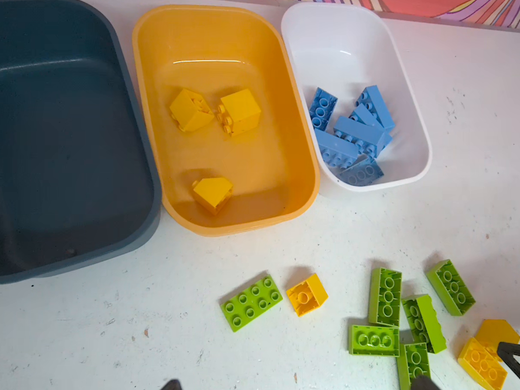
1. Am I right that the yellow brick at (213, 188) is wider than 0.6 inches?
Yes
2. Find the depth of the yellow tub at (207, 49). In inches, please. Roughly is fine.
Around 14 inches
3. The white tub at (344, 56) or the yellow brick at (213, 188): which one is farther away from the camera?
The white tub
